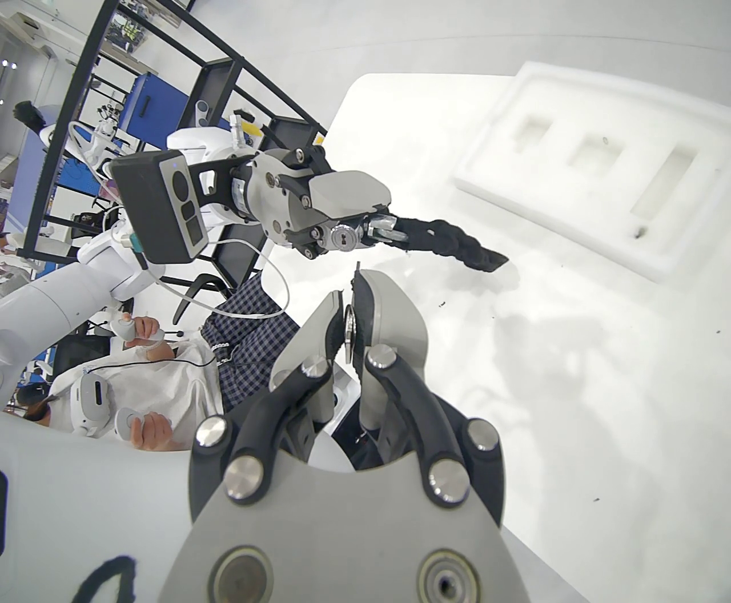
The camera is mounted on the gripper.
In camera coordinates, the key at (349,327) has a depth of 5 in.
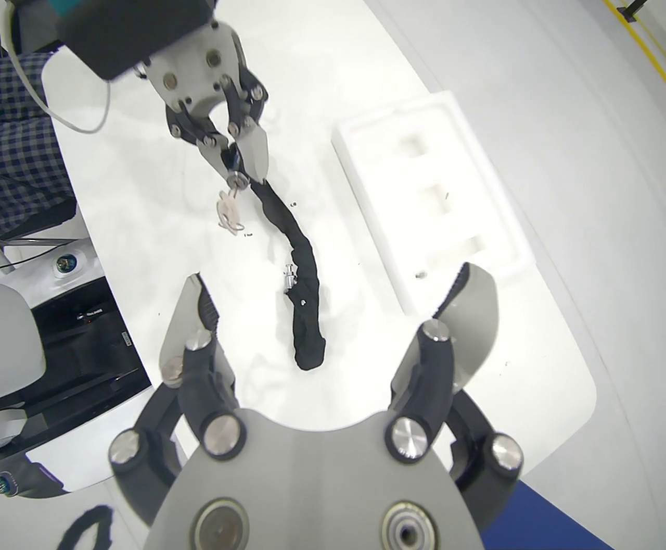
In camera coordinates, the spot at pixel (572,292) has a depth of 41 in.
